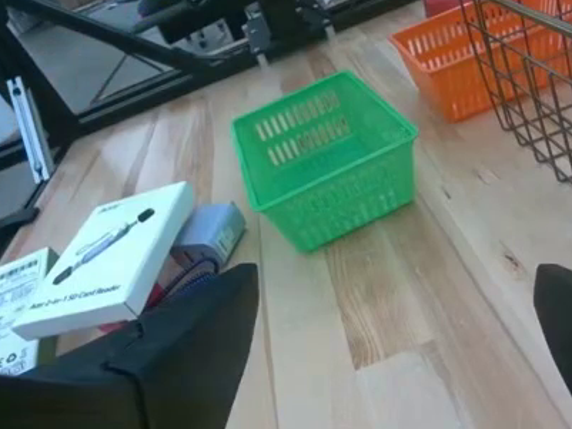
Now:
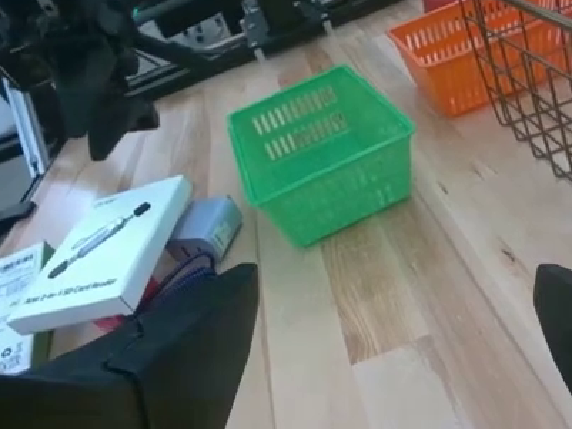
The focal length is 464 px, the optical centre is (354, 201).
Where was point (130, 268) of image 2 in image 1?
[135, 274]
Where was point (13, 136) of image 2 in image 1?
[17, 141]
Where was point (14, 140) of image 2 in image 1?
[19, 145]
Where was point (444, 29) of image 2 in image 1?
[446, 34]
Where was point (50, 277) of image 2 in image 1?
[55, 282]
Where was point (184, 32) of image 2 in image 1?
[187, 37]
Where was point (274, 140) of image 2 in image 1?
[277, 145]
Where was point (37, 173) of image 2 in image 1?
[42, 178]
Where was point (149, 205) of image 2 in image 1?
[153, 211]
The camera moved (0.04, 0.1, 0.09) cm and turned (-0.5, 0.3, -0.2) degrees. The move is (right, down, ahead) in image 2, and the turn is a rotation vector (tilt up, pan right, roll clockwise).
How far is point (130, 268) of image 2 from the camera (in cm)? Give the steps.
Match in image 1: (135, 274)
Lens distortion: small
Without the rotation = (135, 274) rotated by (0.5, -0.3, 0.2) degrees = (132, 269)
Parallax in x = 132 - 130 = 2 px, too small to triangulate
Estimated depth ≈ 27.3 cm
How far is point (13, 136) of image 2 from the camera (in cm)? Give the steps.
Match in image 1: (17, 141)
Lens distortion: small
Without the rotation = (17, 141) rotated by (0.5, -0.3, 0.2) degrees = (13, 135)
Parallax in y = 135 - 136 = -1 px, too small to triangulate
Estimated depth ≈ 69.0 cm
